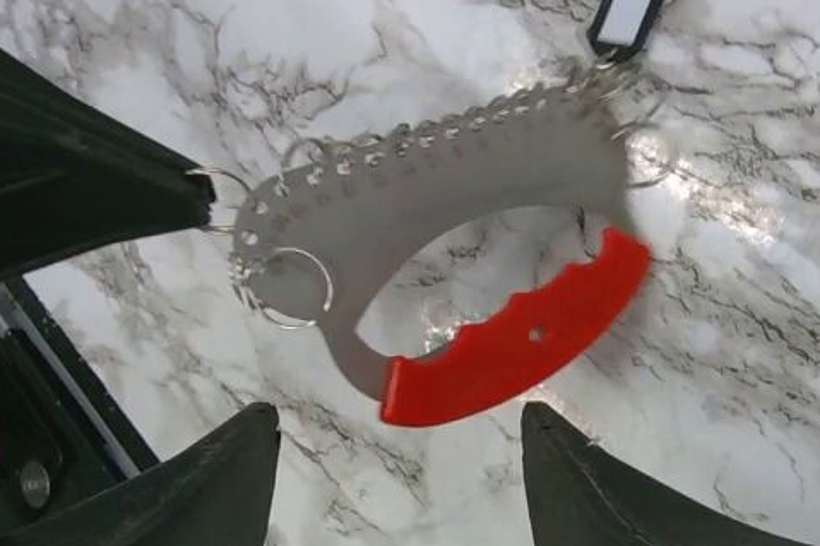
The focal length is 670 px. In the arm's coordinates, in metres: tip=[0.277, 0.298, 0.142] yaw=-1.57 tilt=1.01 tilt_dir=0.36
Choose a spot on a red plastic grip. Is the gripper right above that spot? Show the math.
Red plastic grip: pixel (497, 358)
Where the gripper would land: (503, 401)
Error right in the picture ≈ -0.001 m
Error up in the picture ≈ 0.013 m
Picture right, in the arm's axes = (cos(yaw), sin(yaw)) = (cos(-1.57), sin(-1.57)) = (0.001, -1.000)
Picture up, in the arm's axes = (-sin(yaw), cos(yaw)) = (1.000, 0.001)
Move = error right × picture right + error up × picture up = -0.001 × (0.001, -1.000) + 0.013 × (1.000, 0.001) = (0.013, 0.001) m
Goal = tip + move = (0.277, 0.298) + (0.013, 0.001) = (0.290, 0.299) m
Distance to move = √(0.013² + 0.001²) = 0.013 m
Lined up (within 0.02 m)? 0.013 < 0.02, so yes
